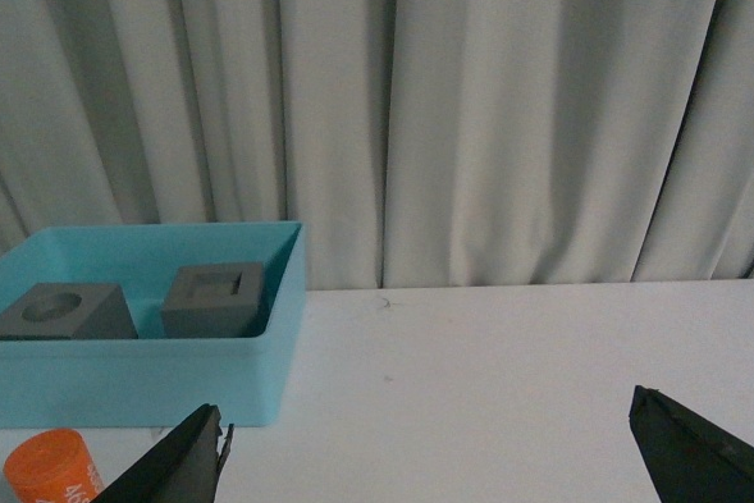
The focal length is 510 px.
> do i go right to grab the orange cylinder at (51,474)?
no
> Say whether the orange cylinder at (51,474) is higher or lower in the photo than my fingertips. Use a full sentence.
The orange cylinder at (51,474) is lower in the photo.
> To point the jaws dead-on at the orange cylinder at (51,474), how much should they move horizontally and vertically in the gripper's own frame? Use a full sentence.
Aligning the claw with the orange cylinder at (51,474) in gripper coordinates takes 21.3 cm left and 19.8 cm down.
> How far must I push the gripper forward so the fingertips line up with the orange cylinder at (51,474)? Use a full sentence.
Ignoring sideways offset, the orange cylinder at (51,474) is ahead of the fingertips along the approach axis by 15.1 cm.
